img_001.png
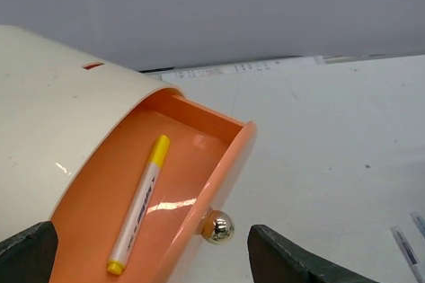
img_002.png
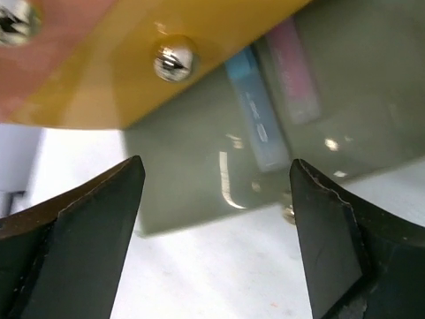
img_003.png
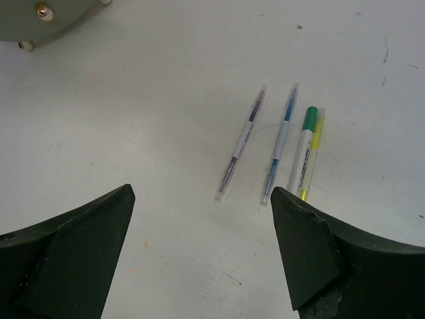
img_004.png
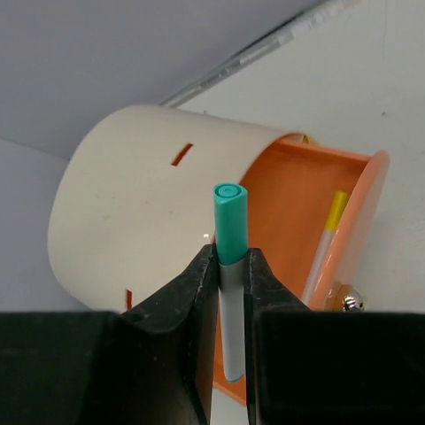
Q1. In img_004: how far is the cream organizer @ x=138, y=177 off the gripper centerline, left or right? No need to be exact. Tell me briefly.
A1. 7 cm to the left, more or less.

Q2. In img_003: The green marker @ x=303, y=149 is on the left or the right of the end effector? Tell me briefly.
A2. That's right.

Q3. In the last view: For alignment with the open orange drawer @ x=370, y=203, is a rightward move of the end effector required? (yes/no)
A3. Yes.

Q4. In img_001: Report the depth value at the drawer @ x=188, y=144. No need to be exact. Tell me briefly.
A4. Estimated at 31 cm.

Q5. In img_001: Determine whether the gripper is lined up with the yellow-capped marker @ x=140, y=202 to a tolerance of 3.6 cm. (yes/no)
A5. No.

